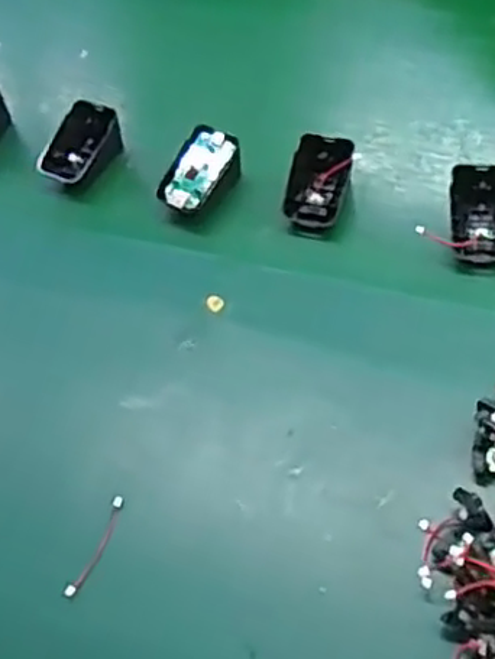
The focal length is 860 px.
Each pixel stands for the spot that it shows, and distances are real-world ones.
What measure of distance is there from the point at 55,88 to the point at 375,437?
44.8cm

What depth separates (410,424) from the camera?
1.708ft

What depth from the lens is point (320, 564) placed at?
48.6 centimetres

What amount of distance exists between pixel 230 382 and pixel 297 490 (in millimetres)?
84

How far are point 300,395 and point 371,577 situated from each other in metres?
0.12

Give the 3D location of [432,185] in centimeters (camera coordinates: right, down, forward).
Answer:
(13.8, -10.7, 62.5)

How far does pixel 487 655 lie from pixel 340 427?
0.15m

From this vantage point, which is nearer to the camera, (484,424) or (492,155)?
(484,424)

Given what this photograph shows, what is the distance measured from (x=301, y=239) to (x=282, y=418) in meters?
0.14

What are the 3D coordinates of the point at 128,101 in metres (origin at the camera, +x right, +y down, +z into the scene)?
(-0.107, -0.205, 0.759)

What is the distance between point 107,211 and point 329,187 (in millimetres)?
174

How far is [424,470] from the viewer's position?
50.4 centimetres

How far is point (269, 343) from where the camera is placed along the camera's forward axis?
1.860 feet

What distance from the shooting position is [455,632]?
45.0cm

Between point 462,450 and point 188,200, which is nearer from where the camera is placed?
point 462,450

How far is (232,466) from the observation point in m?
0.53

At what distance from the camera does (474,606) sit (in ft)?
1.48

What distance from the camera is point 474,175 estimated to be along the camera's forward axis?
577 mm

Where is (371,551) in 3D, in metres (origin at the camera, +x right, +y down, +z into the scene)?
(0.068, 0.120, 0.485)

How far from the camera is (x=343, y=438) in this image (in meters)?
0.53

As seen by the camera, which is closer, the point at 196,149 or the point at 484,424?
the point at 484,424
